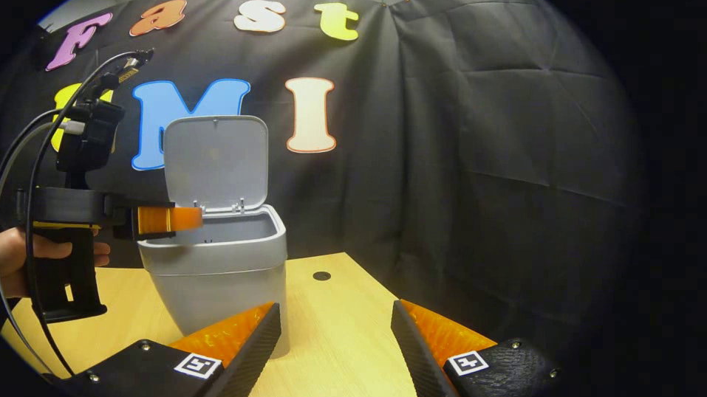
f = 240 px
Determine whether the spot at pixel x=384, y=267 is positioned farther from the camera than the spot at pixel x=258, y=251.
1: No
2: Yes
2
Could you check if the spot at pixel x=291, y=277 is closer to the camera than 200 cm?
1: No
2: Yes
2
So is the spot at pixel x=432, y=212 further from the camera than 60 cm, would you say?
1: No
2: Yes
2
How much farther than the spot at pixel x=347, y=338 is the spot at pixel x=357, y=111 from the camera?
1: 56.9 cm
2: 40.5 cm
2
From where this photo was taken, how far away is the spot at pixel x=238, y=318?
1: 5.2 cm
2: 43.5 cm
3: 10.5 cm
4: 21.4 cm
3
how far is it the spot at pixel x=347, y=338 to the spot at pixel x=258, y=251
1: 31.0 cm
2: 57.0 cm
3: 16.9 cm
1
